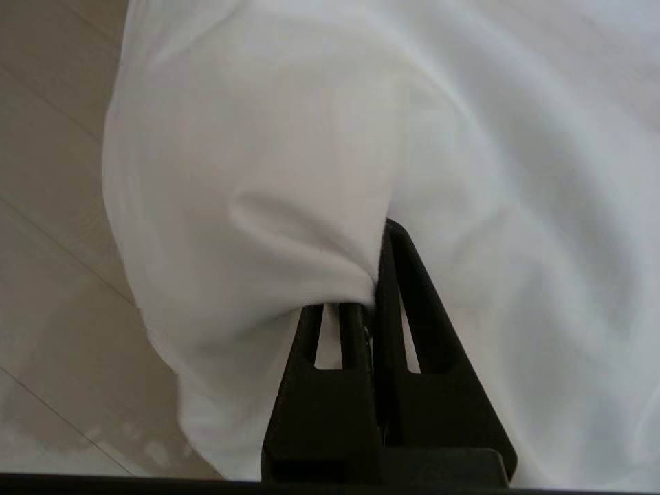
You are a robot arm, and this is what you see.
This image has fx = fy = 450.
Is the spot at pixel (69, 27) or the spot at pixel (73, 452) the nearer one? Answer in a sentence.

The spot at pixel (69, 27) and the spot at pixel (73, 452) differ in depth, and the closer of them is the spot at pixel (73, 452).

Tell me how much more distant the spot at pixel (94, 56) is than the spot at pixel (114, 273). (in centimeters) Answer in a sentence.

The difference in camera distance, the spot at pixel (94, 56) minus the spot at pixel (114, 273), is 14.5 cm.

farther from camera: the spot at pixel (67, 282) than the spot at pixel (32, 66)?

No.

